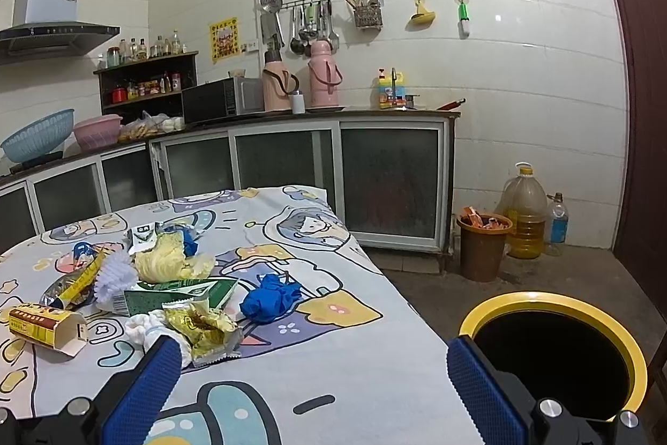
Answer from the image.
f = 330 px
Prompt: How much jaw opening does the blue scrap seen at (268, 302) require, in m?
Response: 0.040

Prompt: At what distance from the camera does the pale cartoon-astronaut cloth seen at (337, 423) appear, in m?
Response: 0.206

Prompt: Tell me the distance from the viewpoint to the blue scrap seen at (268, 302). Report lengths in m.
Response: 0.330

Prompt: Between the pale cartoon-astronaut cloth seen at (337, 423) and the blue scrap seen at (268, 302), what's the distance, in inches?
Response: 6.1

